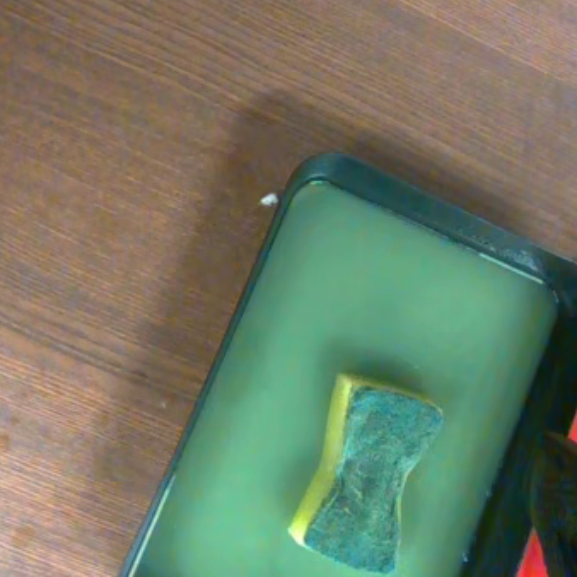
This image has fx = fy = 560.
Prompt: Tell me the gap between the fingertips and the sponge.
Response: ~211 mm

